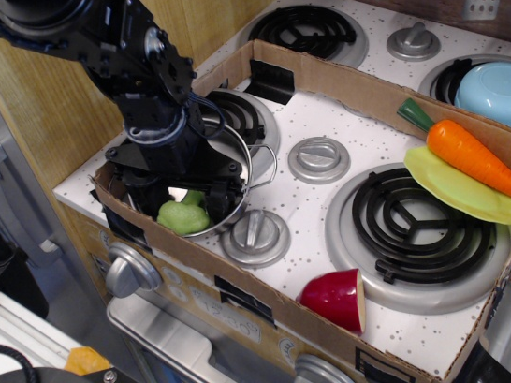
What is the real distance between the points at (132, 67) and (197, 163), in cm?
11.1
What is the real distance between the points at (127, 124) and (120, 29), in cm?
9.0
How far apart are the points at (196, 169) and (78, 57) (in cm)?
12.8
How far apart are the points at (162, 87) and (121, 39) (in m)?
0.064
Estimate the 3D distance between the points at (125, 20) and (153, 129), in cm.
9.1
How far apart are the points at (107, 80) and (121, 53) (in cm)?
6.8
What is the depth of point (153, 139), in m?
0.357
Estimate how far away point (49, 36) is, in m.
0.240
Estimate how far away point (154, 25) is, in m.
0.318
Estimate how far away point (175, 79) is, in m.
0.342
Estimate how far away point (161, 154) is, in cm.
37.8
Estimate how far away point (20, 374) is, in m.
0.274
